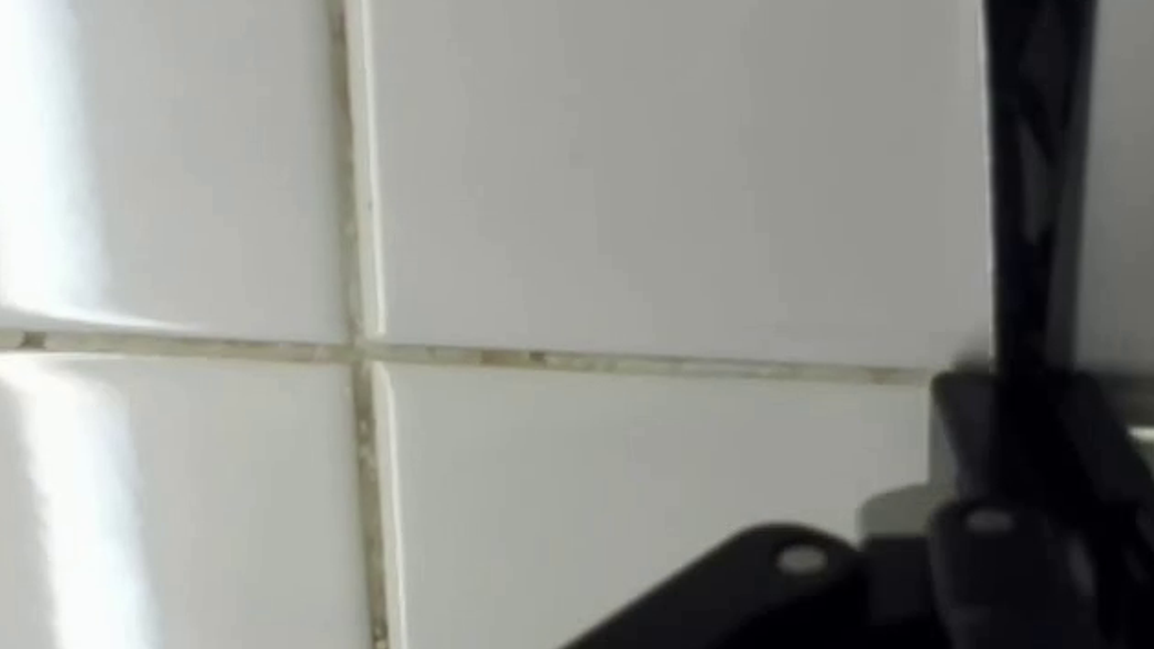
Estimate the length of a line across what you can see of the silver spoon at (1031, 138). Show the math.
True span ≈ 1.1 cm
Endpoints: (990, 138), (1087, 138)
Span in pixels = 1087 − 990 = 97 px
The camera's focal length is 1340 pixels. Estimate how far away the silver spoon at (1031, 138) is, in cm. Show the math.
Depth = focal length × true span ÷ span in pixels = 1340 × 1.1 ÷ 97 = 15.2 cm
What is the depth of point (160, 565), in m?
0.179
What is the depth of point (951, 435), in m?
0.155
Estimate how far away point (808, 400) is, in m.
0.171
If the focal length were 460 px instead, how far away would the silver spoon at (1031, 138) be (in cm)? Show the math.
Depth = focal length × true span ÷ span in pixels = 460 × 1.1 ÷ 97 = 5.2 cm
